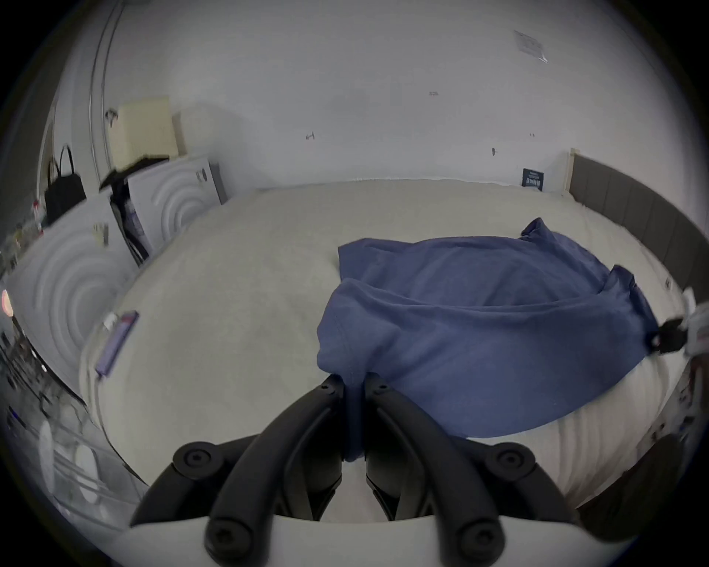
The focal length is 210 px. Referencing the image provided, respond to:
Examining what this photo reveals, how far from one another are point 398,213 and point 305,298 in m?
0.345

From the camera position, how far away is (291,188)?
906mm

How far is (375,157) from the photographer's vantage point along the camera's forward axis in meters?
0.955

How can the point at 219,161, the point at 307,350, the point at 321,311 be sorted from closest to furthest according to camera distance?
1. the point at 307,350
2. the point at 321,311
3. the point at 219,161

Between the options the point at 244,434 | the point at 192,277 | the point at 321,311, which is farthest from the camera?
the point at 192,277

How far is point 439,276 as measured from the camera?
0.267m

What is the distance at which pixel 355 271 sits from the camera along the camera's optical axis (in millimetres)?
299

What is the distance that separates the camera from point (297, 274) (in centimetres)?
33.4

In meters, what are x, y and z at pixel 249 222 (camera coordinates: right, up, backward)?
(-0.322, 0.189, -0.572)

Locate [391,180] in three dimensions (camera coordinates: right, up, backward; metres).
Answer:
(0.165, 0.474, -0.871)

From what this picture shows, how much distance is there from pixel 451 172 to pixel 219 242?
111.0 cm

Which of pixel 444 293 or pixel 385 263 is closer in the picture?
pixel 444 293

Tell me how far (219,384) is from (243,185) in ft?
4.195

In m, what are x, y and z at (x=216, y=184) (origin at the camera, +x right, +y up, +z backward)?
(-0.891, 0.647, -1.060)

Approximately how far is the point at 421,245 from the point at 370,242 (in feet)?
0.280

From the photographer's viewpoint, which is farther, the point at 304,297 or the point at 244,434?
the point at 304,297

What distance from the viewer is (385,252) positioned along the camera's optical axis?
1.065 ft

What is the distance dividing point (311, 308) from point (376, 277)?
0.312 ft

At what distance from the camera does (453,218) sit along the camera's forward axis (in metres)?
0.468

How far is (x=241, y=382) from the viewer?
0.192 metres

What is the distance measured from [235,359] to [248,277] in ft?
0.557

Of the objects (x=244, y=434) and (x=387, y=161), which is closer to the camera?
(x=244, y=434)

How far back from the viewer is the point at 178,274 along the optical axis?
1.260ft
